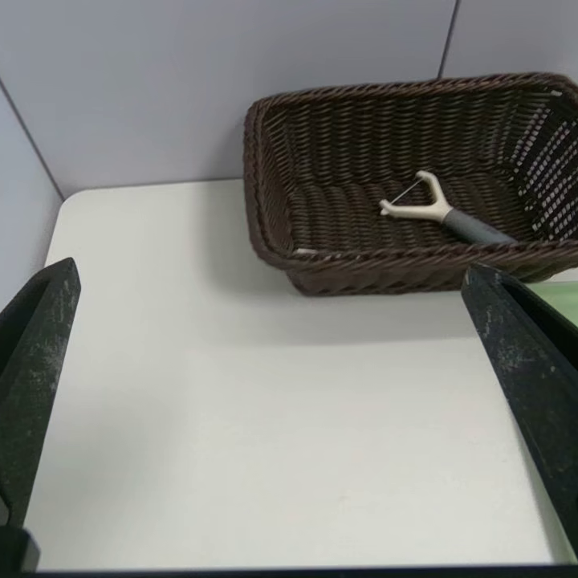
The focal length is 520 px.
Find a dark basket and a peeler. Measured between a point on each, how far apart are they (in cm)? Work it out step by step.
Dark basket: at (508, 133), depth ≈ 49.3 cm
Peeler: at (457, 221), depth ≈ 47.0 cm
Gap in the image plane ≈ 10.6 cm
Depth gap = 49.3 - 47.0 = 2.3 cm
Total distance = sqrt(gap in the image plane^2 + depth gap^2) = sqrt(10.6^2 + 2.3^2) = 10.8 cm
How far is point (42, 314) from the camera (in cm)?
9.9
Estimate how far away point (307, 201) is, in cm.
52.8
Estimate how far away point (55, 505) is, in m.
0.398
